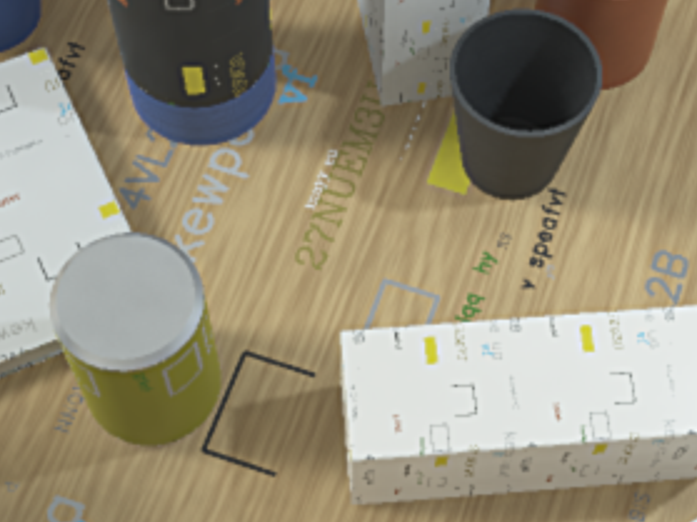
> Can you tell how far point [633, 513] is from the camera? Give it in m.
0.757
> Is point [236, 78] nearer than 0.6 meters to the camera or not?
no
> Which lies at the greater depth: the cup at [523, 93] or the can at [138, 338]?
cup
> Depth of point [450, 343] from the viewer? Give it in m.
0.727
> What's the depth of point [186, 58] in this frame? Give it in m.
0.787
